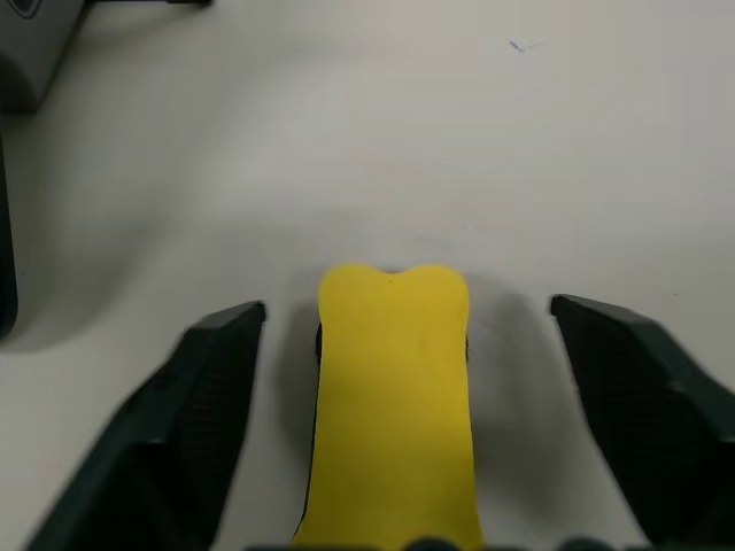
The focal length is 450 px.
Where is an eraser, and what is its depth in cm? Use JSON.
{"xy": [393, 403], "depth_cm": 8.7}
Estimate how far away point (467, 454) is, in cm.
8.2
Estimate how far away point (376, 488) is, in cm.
7.9
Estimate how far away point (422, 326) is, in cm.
9.5
